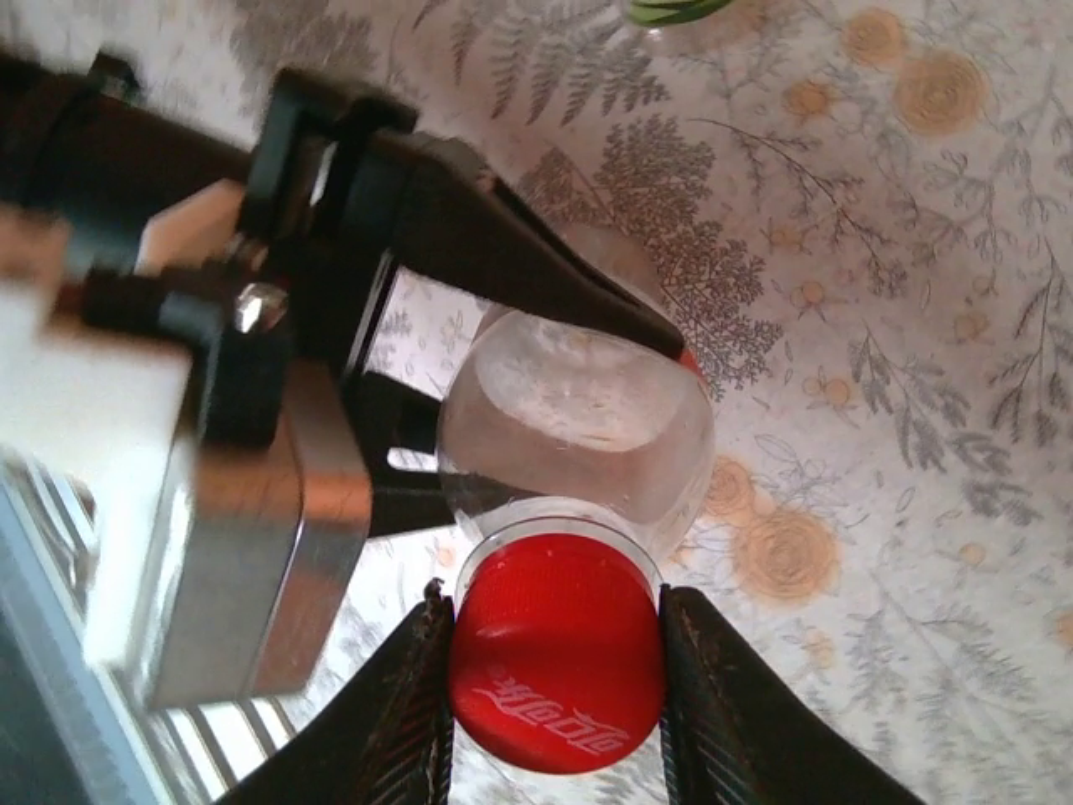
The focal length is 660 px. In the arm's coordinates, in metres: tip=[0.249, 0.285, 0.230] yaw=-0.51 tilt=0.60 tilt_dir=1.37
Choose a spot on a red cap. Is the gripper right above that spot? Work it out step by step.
Red cap: at (554, 646)
Where the gripper would land: (552, 627)
Offset right in the picture ≈ 0.003 m
Offset up in the picture ≈ 0.001 m
Picture right, in the arm's axes = (cos(yaw), sin(yaw)) = (cos(-0.51), sin(-0.51)) = (0.873, -0.488)
Picture up, in the arm's axes = (-sin(yaw), cos(yaw)) = (0.488, 0.873)
Move = offset right · picture right + offset up · picture up = 0.003 · (0.873, -0.488) + 0.001 · (0.488, 0.873) = (0.003, -0.001) m
Target = tip + move = (0.249, 0.285) + (0.003, -0.001) = (0.252, 0.284) m
Distance to move = √(0.003² + (-0.001)²) = 0.003 m
Lined up (within 0.02 m)? 0.003 < 0.02, so yes
